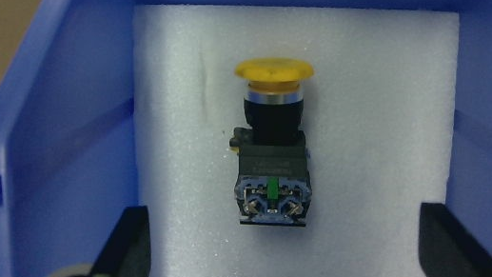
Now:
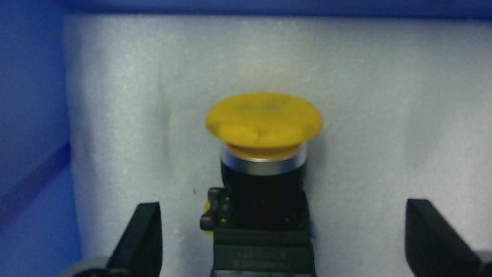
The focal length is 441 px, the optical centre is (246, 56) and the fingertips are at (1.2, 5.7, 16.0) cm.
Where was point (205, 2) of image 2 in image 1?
out of view
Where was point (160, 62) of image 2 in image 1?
[201, 37]
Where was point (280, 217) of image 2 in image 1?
[285, 137]
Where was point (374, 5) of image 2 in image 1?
out of view
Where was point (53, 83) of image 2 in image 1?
[125, 53]
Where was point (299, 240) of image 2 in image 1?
[298, 153]
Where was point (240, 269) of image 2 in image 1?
[257, 174]
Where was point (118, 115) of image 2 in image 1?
[170, 76]
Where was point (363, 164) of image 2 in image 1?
[345, 112]
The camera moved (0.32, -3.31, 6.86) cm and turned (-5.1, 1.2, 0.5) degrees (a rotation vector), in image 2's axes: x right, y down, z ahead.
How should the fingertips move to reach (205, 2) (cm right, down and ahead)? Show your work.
Same point in image 1: out of view, so can't triangulate
Depth by eye ≈ 15.4 cm
Right of the camera = (x − centre x) × depth ÷ focal length = (205 − 246) × 15.4 ÷ 441 = -1.4 cm
Down from the camera = (y − centre y) × depth ÷ focal length = (2 − 56) × 15.4 ÷ 441 = -1.9 cm
From the fingertips = (right, down, depth) − fingertips = (-1.4, -1.9, 15.4) − (1.2, 5.7, 16.0) = (-2.6, -7.6, -0.6) cm
Would the fingertips close on that exact spot? no
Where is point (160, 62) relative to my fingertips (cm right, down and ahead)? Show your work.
Same point in image 1: (201, 37)
Lens distortion: small
Without the rotation = (201, 37) rotated by (5.1, -1.2, -0.5) degrees = (191, -2)
Shift in y = -2 − 62 = -64 px
Pixels from centre = -2 − 56 = -58 px
Depth = (focal length × move down − pixels from centre × move ahead) ÷ shift = (441 × (-3.31) − (-58) × 6.86) ÷ (-64) = (-1459.71 − (-397.88)) ÷ (-64) = -1061.83 ÷ (-64) = 16.6 cm
Right of the camera = (x − centre x) × depth ÷ focal length = (160 − 246) × 16.6 ÷ 441 = -3.2 cm
Down from the camera = (y − centre y) × depth ÷ focal length = (62 − 56) × 16.6 ÷ 441 = 0.2 cm
From the fingertips = (right, down, depth) − fingertips = (-3.2, 0.2, 16.6) − (1.2, 5.7, 16.0) = (-4.4, -5.5, 0.6) cm
Would the fingertips close on that exact spot? no
